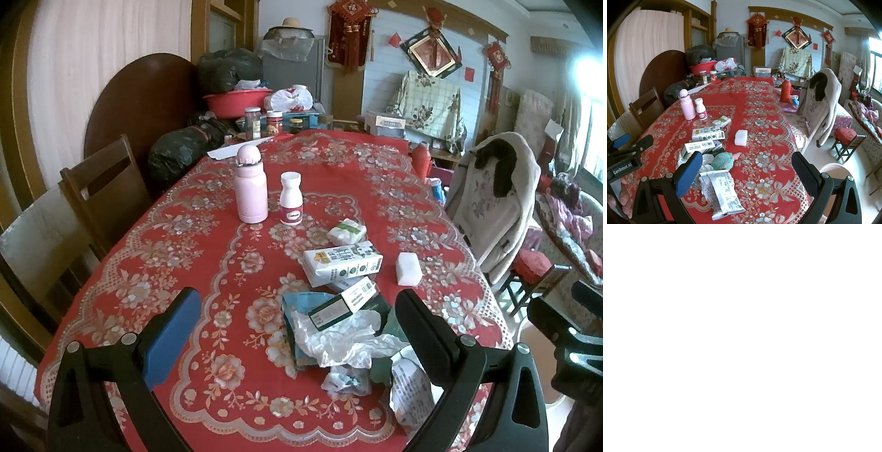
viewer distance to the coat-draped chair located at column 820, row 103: 66.2 centimeters
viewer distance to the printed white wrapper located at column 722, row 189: 20.6 centimeters
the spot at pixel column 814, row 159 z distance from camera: 108.3 centimeters
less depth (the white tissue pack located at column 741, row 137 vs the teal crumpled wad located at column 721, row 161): the teal crumpled wad
